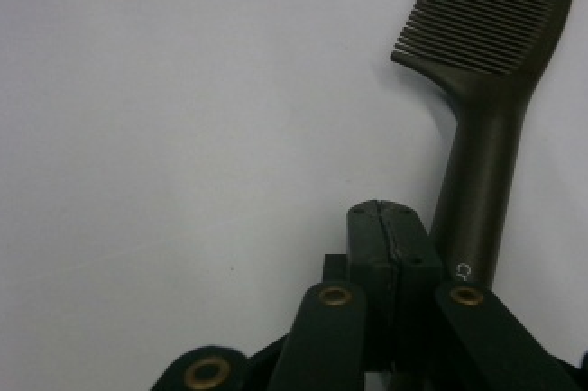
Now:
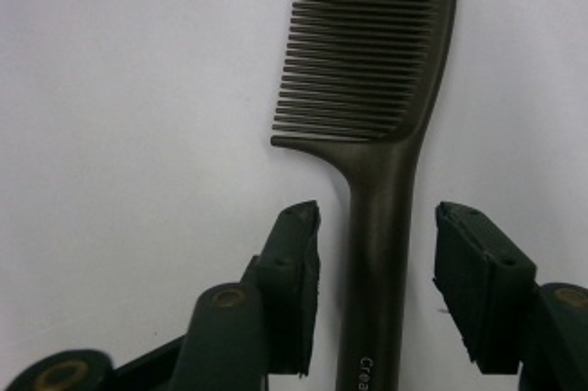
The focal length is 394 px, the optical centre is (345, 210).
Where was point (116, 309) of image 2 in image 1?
[191, 239]
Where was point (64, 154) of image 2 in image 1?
[161, 85]
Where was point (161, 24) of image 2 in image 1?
out of view
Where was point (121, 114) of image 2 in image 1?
[224, 55]
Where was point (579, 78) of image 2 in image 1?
out of view
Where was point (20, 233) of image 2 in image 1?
[102, 155]
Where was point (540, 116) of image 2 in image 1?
out of view
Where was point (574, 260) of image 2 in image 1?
out of view
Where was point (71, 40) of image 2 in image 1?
out of view
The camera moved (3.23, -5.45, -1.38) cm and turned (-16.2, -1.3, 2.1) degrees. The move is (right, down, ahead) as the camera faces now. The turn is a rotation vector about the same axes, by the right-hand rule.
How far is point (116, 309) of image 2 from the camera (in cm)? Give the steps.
In image 1: (191, 239)
Lens distortion: small
Corrected for the turn = (191, 239) rotated by (16.2, 1.3, -2.1) degrees = (198, 132)
Shift in y = 132 - 309 = -177 px
Pixels from centre = 132 - 210 = -78 px
Depth = (focal length * move down - pixels from centre * move ahead) / shift = (394 * (-5.45) - (-78) * (-1.38)) / (-177) = (-2147.3 - 107.64) / (-177) = -2254.94 / (-177) = 12.7 cm
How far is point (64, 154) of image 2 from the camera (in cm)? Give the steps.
In image 1: (161, 85)
Lens distortion: small
Corrected for the turn = (161, 85) rotated by (16.2, 1.3, -2.1) degrees = (139, -43)
Shift in y = -43 - 154 = -197 px
Pixels from centre = -43 - 210 = -253 px
Depth = (focal length * move down - pixels from centre * move ahead) / shift = (394 * (-5.45) - (-253) * (-1.38)) / (-197) = (-2147.3 - 349.14) / (-197) = -2496.44 / (-197) = 12.7 cm
